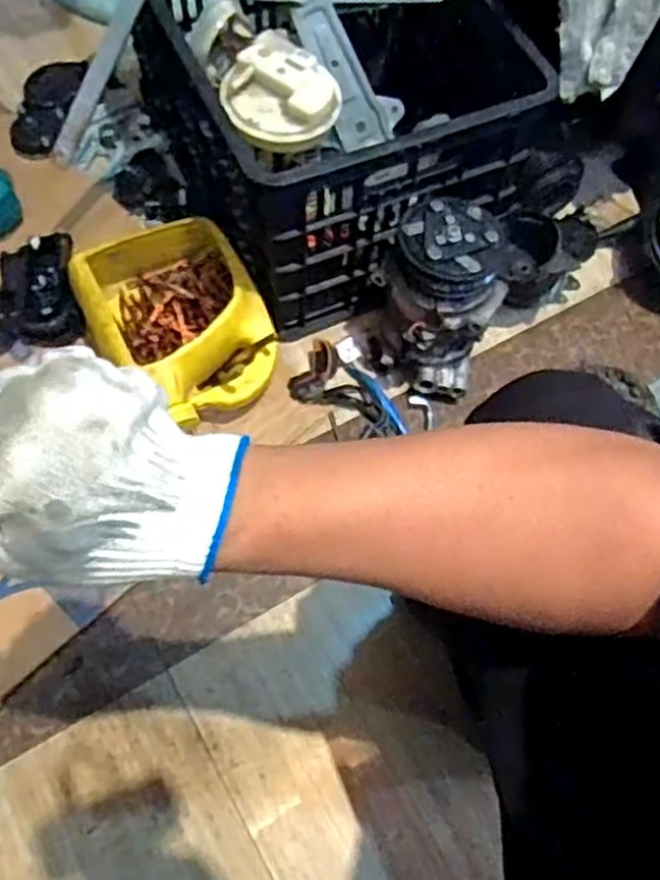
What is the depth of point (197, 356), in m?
0.812
